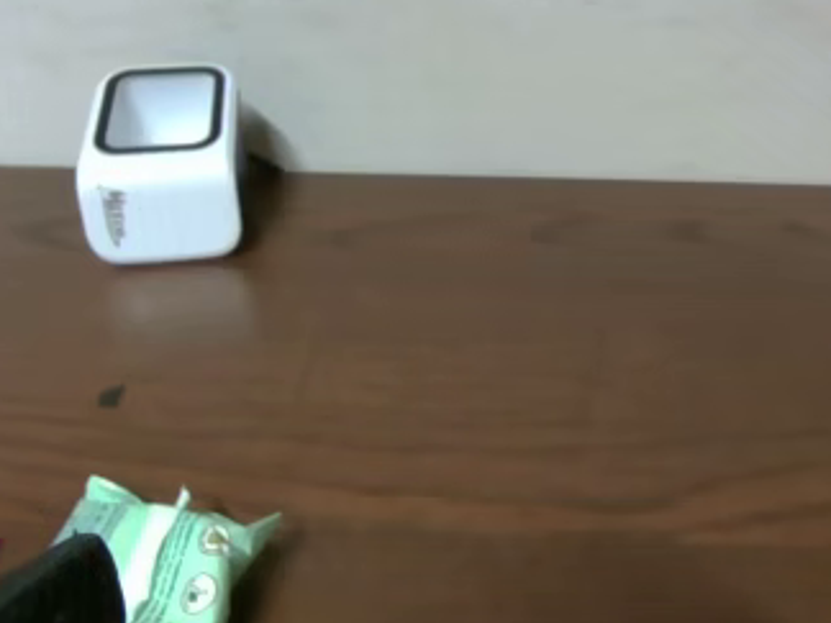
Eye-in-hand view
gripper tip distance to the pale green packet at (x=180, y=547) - 20.6 centimetres.
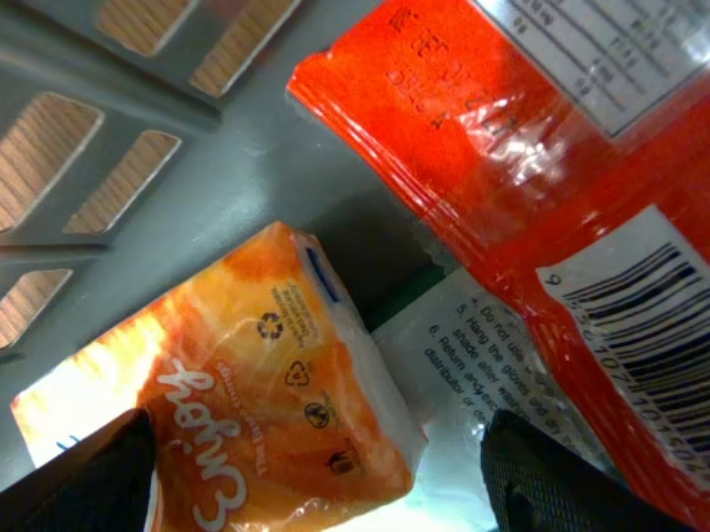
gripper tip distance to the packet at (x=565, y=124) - 7.1 centimetres.
